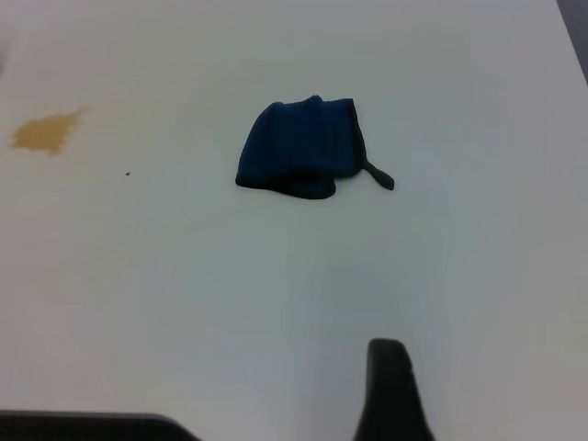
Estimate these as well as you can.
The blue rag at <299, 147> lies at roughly 59.5 cm from the camera.
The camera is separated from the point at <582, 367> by 48.0 cm.
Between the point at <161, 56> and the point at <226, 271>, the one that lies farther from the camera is the point at <161, 56>.
